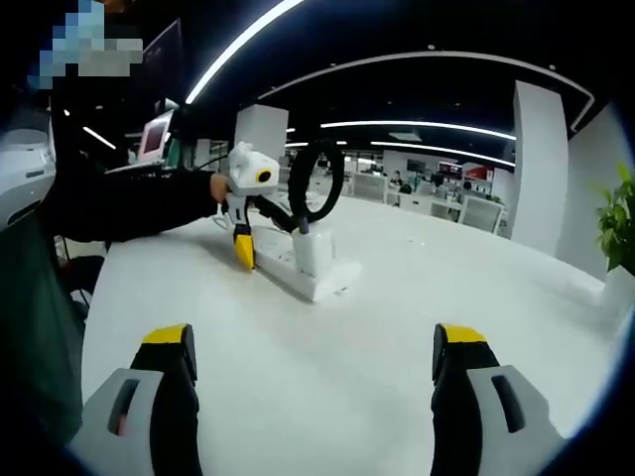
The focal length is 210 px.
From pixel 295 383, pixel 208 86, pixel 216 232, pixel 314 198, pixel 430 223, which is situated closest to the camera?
pixel 295 383

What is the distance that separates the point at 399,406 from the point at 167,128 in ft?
3.60

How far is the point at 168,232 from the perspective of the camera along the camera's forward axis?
1.229 ft

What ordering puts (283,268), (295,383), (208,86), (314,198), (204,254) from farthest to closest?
(208,86), (314,198), (204,254), (283,268), (295,383)

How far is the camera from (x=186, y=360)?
0.224ft

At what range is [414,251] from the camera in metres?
0.44

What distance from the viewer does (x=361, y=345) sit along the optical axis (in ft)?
0.53

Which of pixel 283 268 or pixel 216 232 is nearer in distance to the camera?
pixel 283 268

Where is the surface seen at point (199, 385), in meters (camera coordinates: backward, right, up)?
(-0.094, -0.074, -0.094)

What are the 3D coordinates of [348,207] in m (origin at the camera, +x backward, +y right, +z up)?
(-0.858, 0.136, 0.128)

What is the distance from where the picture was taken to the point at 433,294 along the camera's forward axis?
271 millimetres

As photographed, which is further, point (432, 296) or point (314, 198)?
point (314, 198)

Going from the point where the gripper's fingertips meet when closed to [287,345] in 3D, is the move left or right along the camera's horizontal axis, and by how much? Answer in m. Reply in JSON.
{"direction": "left", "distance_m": 0.034}

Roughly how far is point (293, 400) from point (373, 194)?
2476 millimetres

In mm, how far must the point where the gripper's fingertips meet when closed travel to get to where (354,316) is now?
86

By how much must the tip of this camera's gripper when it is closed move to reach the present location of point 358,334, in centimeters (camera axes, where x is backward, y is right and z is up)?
(-4.8, 2.8, -3.3)

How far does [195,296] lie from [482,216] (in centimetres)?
210.3

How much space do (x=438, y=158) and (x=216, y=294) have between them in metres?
5.69

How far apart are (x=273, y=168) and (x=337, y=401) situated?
316 millimetres

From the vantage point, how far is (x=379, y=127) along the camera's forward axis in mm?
4552

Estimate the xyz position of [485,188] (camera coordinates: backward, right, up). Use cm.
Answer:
(-397.1, 435.4, 127.4)

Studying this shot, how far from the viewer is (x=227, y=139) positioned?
197.48 inches

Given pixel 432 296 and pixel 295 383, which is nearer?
pixel 295 383

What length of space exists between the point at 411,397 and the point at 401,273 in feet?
0.84

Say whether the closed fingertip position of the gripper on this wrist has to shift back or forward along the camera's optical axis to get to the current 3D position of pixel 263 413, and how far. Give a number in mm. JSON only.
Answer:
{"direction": "back", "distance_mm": 40}

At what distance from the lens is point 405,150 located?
469.4 cm

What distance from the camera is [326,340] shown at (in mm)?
165
